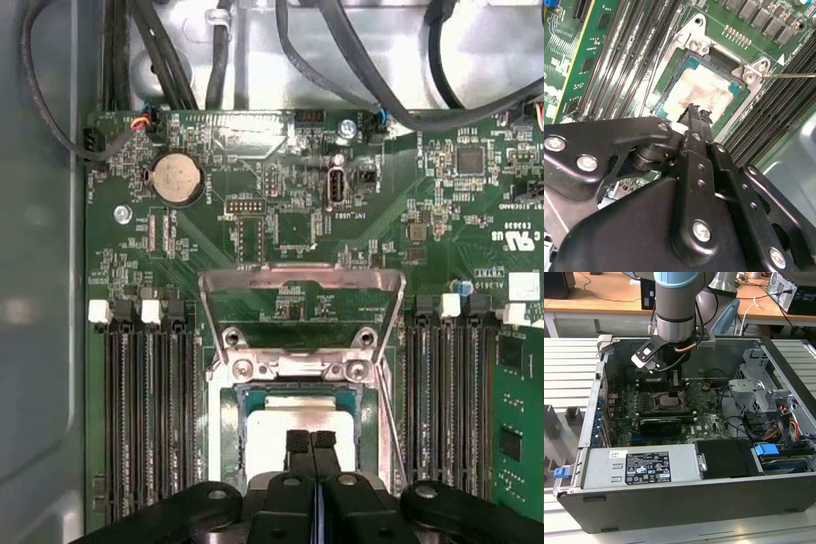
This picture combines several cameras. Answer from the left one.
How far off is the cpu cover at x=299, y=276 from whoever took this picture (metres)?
0.185 metres

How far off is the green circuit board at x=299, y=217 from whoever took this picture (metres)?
0.188 metres

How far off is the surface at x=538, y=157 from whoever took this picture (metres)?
0.185 metres

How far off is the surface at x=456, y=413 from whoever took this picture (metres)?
0.181 metres

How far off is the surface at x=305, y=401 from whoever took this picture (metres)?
0.179 metres

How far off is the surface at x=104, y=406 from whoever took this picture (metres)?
0.188 metres

